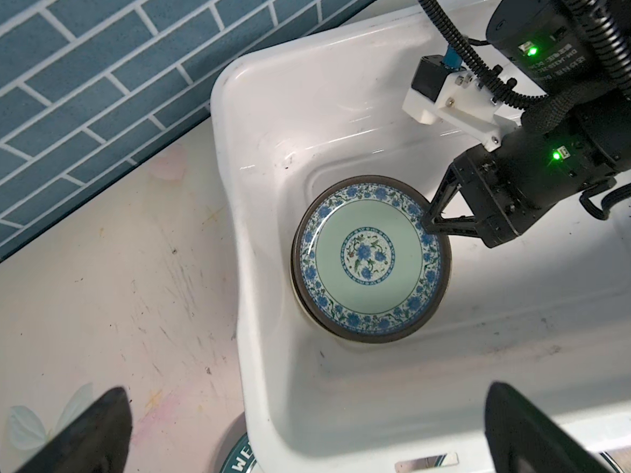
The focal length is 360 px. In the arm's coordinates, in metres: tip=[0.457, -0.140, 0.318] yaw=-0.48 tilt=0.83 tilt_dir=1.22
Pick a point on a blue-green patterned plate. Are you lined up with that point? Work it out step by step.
Blue-green patterned plate: at (367, 258)
Where the gripper would land if lowered vertically: (341, 352)
Gap right in the picture ≈ 0.032 m
Gap up in the picture ≈ 0.084 m
Picture right, in the arm's axes = (cos(yaw), sin(yaw)) = (cos(-0.48), sin(-0.48)) = (0.887, -0.462)
Picture up, in the arm's axes = (-sin(yaw), cos(yaw)) = (0.462, 0.887)
Move = gap right × picture right + gap up × picture up = 0.032 × (0.887, -0.462) + 0.084 × (0.462, 0.887) = (0.067, 0.060) m
Goal = tip + move = (0.457, -0.140) + (0.067, 0.060) = (0.524, -0.080) m
Distance to move = √(0.067² + 0.060²) = 0.090 m
Lined up (within 0.02 m)? 0.090 ≥ 0.02, so no
